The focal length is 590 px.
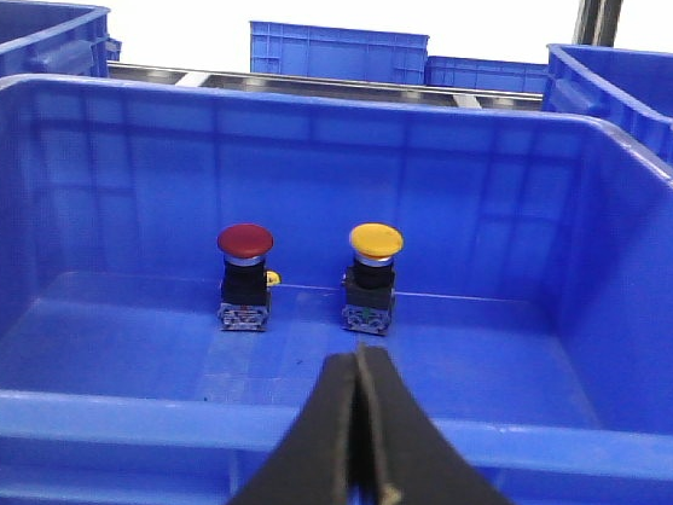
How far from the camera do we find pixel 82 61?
59.2cm

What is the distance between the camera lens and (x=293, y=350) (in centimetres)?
40.4

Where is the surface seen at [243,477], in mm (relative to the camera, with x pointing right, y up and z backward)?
(-27, -65, -175)

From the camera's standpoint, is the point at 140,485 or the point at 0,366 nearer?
the point at 140,485

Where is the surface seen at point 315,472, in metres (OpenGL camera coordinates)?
(-0.003, -0.027, -0.075)

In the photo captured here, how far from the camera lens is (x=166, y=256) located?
461 millimetres

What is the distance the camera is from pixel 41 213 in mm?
433

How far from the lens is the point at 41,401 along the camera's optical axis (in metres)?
0.17

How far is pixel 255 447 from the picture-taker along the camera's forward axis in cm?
16.4

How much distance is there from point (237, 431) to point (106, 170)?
315 mm

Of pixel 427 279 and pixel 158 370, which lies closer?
pixel 158 370

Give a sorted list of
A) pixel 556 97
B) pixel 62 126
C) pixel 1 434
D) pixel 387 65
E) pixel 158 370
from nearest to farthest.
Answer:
pixel 1 434 < pixel 158 370 < pixel 62 126 < pixel 556 97 < pixel 387 65

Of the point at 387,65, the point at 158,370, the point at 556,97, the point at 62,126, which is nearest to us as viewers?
the point at 158,370

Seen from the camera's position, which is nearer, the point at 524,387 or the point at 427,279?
the point at 524,387

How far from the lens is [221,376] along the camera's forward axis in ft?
1.25

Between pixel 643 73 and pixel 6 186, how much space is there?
1.990ft

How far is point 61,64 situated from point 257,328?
12.73 inches

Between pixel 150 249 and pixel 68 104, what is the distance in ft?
0.39

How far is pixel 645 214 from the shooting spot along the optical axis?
32.6 centimetres

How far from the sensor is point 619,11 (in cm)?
109.7

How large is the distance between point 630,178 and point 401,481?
327mm

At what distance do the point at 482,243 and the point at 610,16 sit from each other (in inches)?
35.28

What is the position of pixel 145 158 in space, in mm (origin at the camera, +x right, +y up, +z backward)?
(-135, 66, -423)
